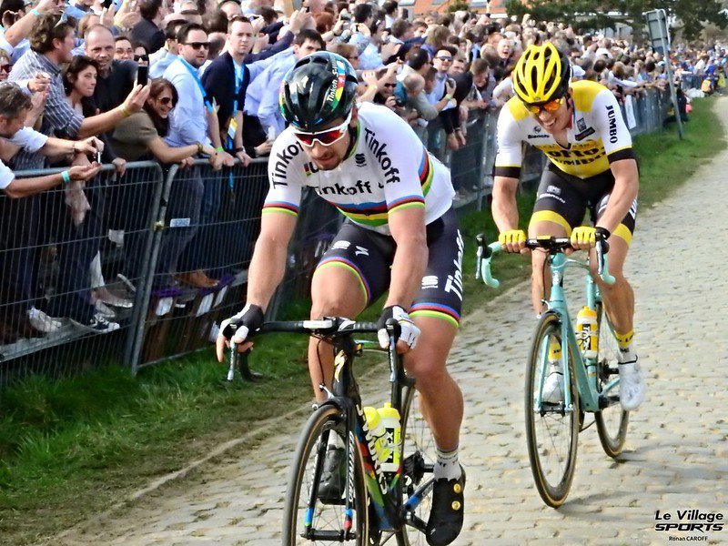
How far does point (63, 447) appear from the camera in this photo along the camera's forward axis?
7.07 m

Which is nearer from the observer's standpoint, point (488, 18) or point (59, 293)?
point (59, 293)

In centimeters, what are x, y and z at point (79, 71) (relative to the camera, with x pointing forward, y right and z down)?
(827, -196, -139)

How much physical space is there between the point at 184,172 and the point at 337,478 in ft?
14.9

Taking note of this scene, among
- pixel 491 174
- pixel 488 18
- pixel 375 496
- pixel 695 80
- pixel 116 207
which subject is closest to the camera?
pixel 375 496

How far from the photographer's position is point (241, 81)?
1013 cm

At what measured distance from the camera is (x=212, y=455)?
721 centimetres

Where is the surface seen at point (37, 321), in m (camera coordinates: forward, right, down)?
(7.28, -1.98, 0.30)

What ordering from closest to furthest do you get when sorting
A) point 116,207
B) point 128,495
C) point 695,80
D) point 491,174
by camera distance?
point 128,495
point 116,207
point 491,174
point 695,80

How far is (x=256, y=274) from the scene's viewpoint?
16.0 ft

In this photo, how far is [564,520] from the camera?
5.85 metres

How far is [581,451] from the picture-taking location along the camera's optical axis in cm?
707

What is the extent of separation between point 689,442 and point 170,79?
484cm

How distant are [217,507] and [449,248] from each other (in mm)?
1888

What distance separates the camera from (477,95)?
15.7 m

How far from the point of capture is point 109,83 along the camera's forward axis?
28.8 feet

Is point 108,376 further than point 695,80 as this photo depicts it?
No

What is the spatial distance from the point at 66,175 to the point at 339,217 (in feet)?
14.2

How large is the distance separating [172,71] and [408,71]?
3.96m

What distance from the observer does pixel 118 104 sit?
8.80 metres

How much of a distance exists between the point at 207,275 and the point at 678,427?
3.63 metres

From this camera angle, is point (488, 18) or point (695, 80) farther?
point (695, 80)

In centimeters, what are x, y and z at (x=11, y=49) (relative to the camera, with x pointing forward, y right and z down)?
(894, -263, -166)
